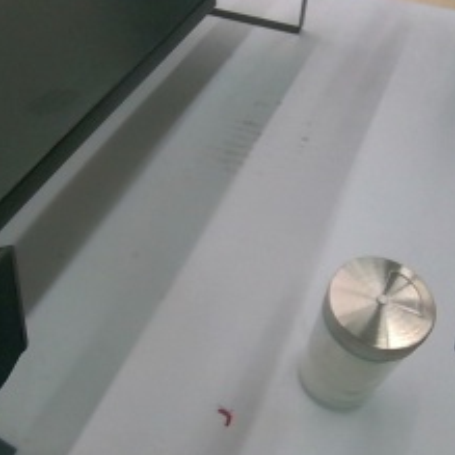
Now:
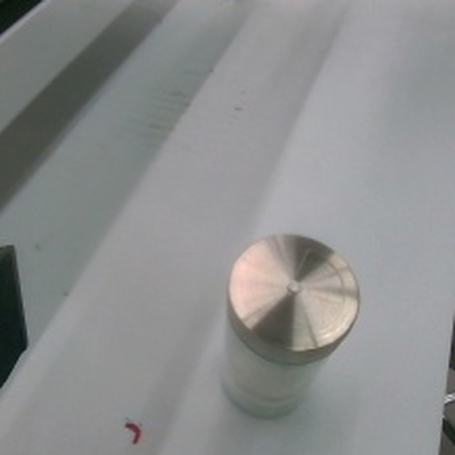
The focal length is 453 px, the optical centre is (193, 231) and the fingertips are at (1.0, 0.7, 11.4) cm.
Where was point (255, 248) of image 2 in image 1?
[349, 266]
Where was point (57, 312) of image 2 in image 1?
[155, 313]
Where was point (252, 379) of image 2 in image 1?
[335, 373]
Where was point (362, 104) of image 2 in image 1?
[419, 136]
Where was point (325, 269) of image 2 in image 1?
[407, 287]
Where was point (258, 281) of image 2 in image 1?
[352, 292]
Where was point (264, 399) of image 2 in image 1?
[342, 393]
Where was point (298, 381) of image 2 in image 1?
[375, 377]
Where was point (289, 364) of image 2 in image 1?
[373, 360]
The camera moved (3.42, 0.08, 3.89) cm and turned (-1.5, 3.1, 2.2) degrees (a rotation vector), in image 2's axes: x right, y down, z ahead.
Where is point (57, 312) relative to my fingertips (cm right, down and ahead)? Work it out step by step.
In image 1: (155, 313)
Lens distortion: small
With the camera's turn undone = (155, 313) rotated by (1.5, -3.1, -2.2) degrees = (133, 303)
Shift in x = 133 - 57 = 76 px
Pixels from centre = 133 - 193 = -60 px
Depth = (focal length * move right - pixels from centre * move ahead) / shift = (453 * 3.42 - (-60) * 3.89) / 76 = (1549.26 - (-233.4)) / 76 = 1782.66 / 76 = 23.5 cm
Right of the camera = (x - centre x) * depth / focal length = (57 - 193) * 23.5 / 453 = -7.1 cm
Down from the camera = (y - centre y) * depth / focal length = (312 - 231) * 23.5 / 453 = 4.2 cm
From the fingertips = (right, down, depth) - fingertips = (-7.1, 4.2, 23.5) - (1.0, 0.7, 11.4) = (-8.1, 3.5, 12.1) cm
Between the fingers? no
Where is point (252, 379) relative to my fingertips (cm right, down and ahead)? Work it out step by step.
In image 1: (335, 373)
Lens distortion: small
With the camera's turn undone = (335, 373) rotated by (1.5, -3.1, -2.2) degrees = (313, 353)
Shift in x = 313 - 252 = 61 px
Pixels from centre = 313 - 193 = 120 px
Depth = (focal length * move right - pixels from centre * move ahead) / shift = (453 * 3.42 - 120 * 3.89) / 61 = (1549.26 - 466.8) / 61 = 1082.46 / 61 = 17.7 cm
Right of the camera = (x - centre x) * depth / focal length = (252 - 193) * 17.7 / 453 = 2.3 cm
Down from the camera = (y - centre y) * depth / focal length = (379 - 231) * 17.7 / 453 = 5.8 cm
From the fingertips = (right, down, depth) - fingertips = (2.3, 5.8, 17.7) - (1.0, 0.7, 11.4) = (1.3, 5.1, 6.3) cm
Between the fingers? no
